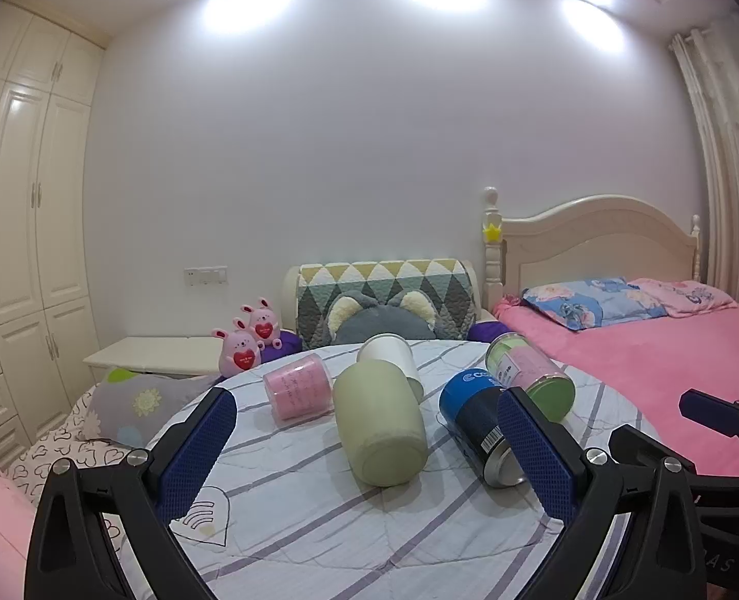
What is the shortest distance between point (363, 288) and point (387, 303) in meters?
0.127

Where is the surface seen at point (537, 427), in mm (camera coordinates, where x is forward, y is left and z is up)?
(81, -51, -39)

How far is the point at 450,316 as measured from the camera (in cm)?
111.1

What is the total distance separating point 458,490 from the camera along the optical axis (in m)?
0.211

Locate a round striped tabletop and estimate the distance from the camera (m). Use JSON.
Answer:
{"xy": [319, 540], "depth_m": 0.168}

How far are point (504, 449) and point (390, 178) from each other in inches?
47.46

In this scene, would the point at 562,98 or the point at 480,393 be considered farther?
the point at 562,98

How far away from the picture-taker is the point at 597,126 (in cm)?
113.0

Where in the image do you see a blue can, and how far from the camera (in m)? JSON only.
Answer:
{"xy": [477, 430], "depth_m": 0.223}

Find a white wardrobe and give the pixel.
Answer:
(17, 206)

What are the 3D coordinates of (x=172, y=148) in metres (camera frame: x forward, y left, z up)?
(1.197, 0.957, 0.736)

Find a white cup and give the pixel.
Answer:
[389,358]

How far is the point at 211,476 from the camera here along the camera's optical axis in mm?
223

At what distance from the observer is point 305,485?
0.737 feet

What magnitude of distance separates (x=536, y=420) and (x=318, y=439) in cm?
25.1

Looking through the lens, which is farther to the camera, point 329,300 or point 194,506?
point 329,300

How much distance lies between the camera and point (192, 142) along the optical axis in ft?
3.912

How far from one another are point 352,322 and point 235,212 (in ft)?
2.459

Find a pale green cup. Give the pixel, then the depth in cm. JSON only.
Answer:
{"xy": [380, 422], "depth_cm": 22.7}

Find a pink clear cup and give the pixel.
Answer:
(297, 388)

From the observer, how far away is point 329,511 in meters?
0.197

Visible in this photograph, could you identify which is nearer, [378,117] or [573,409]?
[573,409]

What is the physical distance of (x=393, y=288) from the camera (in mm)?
1144
